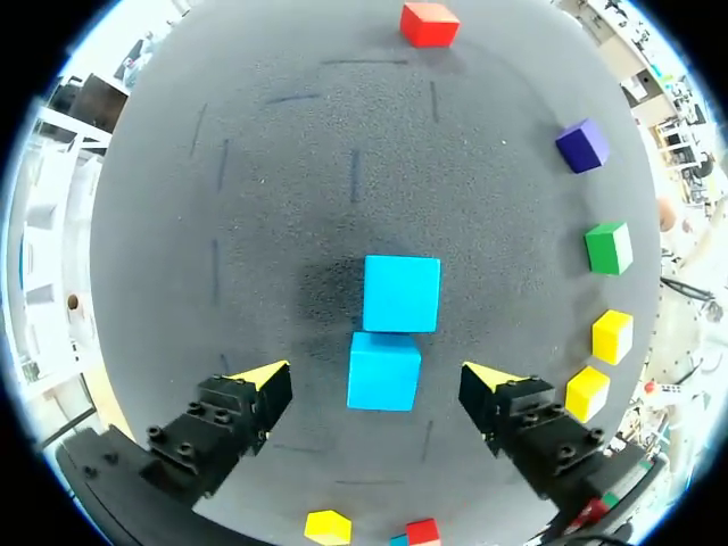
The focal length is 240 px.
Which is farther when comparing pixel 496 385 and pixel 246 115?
pixel 246 115

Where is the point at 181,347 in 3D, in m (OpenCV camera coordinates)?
(-0.137, 0.049, 0.123)

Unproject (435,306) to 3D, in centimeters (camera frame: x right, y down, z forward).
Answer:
(2.4, 1.2, 9.4)

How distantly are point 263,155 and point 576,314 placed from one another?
9.30 inches

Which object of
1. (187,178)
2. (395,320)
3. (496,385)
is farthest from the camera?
(187,178)

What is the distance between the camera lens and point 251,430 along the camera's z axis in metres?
0.061

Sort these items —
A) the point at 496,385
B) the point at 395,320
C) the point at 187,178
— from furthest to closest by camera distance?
the point at 187,178, the point at 395,320, the point at 496,385

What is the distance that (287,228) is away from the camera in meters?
0.120

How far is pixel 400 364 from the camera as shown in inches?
3.81

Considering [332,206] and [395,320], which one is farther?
[332,206]

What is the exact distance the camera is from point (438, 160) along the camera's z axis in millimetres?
119

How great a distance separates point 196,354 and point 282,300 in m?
0.082

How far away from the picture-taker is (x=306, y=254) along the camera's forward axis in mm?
122

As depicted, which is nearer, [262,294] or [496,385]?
[496,385]

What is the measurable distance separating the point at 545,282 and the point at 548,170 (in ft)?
0.258

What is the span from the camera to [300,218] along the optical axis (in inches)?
4.73

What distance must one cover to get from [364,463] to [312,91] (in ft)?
0.830

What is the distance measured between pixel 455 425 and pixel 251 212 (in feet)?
0.605

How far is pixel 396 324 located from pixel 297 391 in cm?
8.1

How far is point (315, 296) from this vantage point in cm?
12.3

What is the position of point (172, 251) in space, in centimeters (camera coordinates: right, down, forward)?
(-13.7, -1.8, 11.8)

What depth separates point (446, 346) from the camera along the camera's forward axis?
0.417ft

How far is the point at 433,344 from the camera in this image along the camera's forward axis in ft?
0.416
